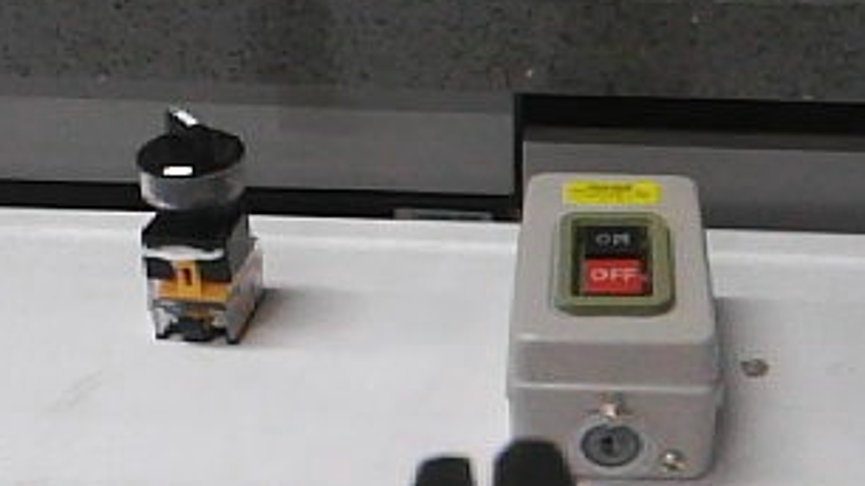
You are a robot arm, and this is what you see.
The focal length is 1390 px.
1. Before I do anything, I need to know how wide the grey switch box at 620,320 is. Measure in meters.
0.057 meters
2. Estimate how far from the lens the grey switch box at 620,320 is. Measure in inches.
15.1 inches
